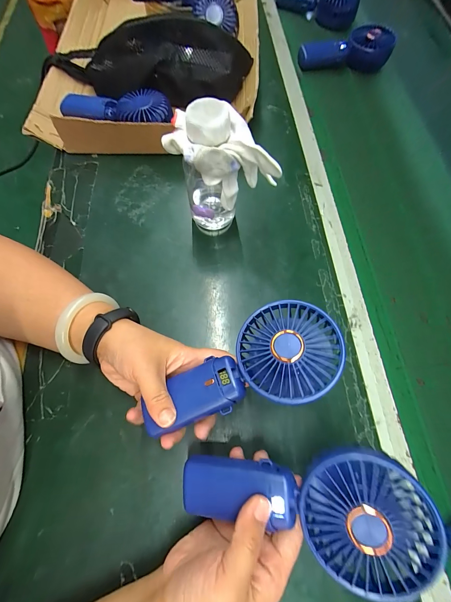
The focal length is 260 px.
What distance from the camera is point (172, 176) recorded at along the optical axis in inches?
15.89

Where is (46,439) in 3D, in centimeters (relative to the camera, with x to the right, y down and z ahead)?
(-19.2, 14.8, 27.7)

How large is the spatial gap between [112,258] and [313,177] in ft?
1.083

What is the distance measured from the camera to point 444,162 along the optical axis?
47.4cm

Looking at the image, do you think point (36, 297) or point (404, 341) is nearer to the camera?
point (36, 297)

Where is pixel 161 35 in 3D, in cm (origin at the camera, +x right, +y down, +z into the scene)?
(-9.6, -39.5, 38.4)

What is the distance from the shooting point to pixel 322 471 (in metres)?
0.189

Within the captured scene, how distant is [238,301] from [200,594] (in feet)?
0.840

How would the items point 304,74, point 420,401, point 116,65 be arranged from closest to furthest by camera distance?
point 420,401 < point 116,65 < point 304,74

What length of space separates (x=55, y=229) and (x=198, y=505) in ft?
1.269

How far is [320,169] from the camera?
417mm

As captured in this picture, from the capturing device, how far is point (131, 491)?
10.23 inches

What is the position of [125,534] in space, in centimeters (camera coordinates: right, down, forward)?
(-9.5, 22.3, 24.7)

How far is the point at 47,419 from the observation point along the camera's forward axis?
283 mm

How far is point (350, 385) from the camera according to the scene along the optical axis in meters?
0.295

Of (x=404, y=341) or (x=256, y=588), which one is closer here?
(x=256, y=588)

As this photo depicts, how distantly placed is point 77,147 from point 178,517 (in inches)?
20.19

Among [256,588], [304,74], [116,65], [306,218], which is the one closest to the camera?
[256,588]

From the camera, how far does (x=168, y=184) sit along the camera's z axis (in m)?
0.400

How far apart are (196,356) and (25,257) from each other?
0.221m

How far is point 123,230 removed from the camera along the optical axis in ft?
1.225

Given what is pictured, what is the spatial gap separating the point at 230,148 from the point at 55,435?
34.9cm

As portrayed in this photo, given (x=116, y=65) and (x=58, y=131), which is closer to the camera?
(x=58, y=131)
